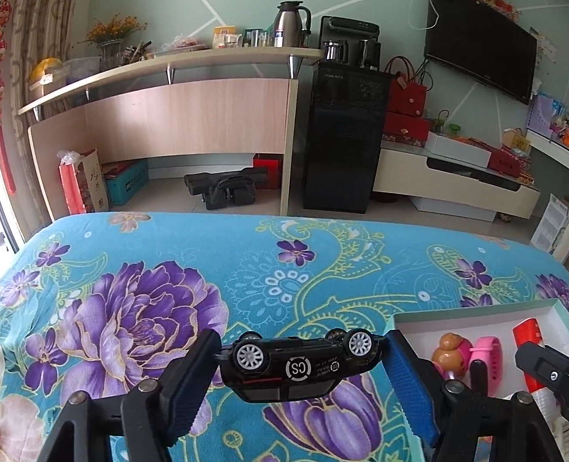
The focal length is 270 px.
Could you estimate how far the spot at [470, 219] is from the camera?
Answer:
about 1393 millimeters
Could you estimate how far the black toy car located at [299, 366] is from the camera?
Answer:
about 90 millimeters
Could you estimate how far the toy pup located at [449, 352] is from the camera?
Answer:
about 167 millimeters
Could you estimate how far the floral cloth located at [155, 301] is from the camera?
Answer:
about 243 millimeters
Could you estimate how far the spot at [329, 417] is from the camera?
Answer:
about 160 millimeters
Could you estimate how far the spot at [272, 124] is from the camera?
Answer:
about 1254 millimeters
